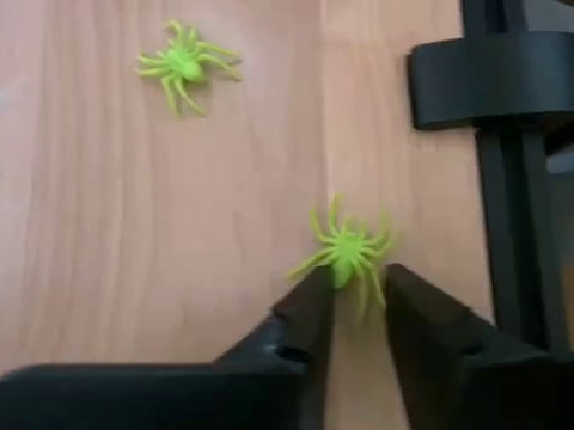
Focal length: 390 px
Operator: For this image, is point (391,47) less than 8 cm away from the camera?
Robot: no
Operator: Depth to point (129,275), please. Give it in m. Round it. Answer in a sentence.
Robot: Along the camera's viewing axis, point (129,275) is 0.11 m out.
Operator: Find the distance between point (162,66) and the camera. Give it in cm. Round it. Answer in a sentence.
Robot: The estimated depth of point (162,66) from the camera is 12 cm.
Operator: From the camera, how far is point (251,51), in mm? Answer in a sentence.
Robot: Measured from the camera, point (251,51) is 117 mm away.
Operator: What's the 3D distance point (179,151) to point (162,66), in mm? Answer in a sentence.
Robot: A straight line from point (179,151) to point (162,66) would be 27 mm long.
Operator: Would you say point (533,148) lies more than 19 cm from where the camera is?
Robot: no
